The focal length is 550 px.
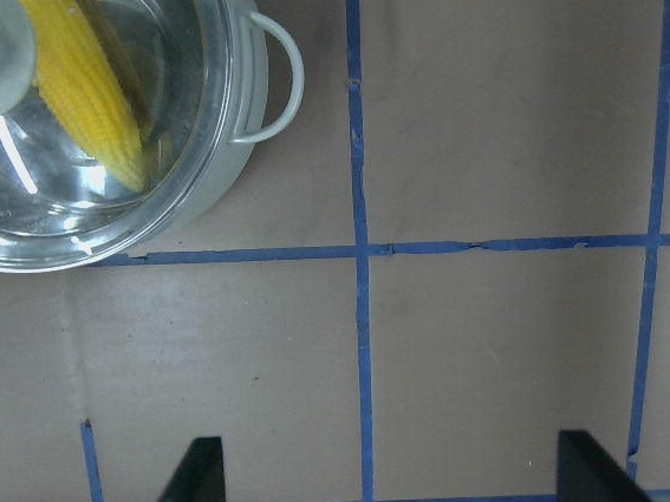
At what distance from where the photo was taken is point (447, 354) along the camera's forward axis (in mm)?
463

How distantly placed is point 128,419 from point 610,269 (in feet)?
1.400

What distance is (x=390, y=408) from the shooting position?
18.70 inches

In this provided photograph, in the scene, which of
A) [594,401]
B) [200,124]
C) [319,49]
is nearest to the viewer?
[200,124]

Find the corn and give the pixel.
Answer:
(85, 70)

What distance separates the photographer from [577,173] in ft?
1.399

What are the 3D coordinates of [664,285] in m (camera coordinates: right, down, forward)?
(0.271, 0.028, 0.445)

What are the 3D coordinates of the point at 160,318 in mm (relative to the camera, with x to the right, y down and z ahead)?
(-145, 56, 461)

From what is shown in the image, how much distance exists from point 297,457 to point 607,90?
0.396 metres

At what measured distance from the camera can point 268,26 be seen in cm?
29.3

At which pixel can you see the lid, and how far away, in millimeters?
[38, 194], 377 millimeters

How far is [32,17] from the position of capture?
0.317m

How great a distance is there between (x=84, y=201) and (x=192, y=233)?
0.087 meters

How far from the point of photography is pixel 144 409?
480 mm

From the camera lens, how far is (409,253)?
17.46 inches

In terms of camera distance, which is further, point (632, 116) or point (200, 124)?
point (632, 116)

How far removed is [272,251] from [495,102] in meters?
0.209

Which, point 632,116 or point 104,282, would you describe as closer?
point 632,116

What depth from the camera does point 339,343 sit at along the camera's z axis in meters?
0.462
